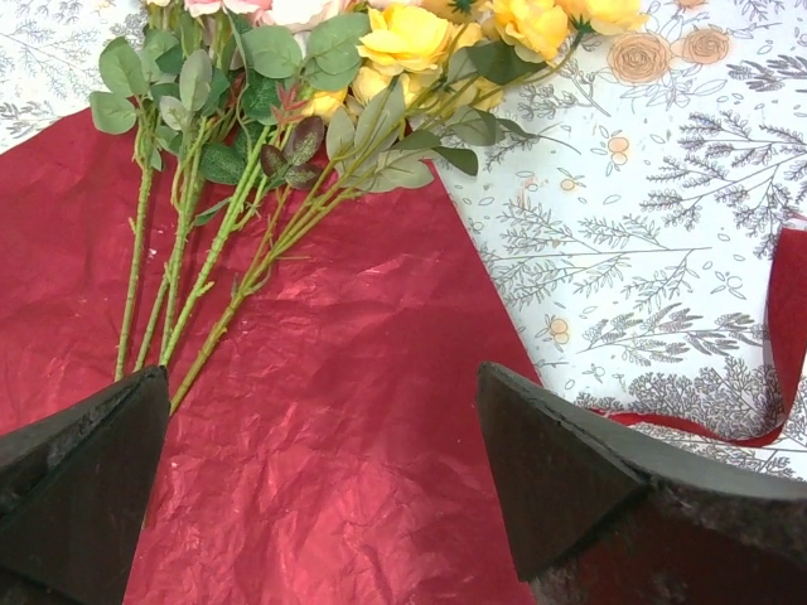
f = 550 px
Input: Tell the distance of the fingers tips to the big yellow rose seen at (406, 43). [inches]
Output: Roughly 11 in
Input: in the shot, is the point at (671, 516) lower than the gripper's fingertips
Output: Yes
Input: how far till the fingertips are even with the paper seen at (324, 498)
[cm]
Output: Roughly 5 cm
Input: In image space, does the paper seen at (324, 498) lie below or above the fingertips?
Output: Below
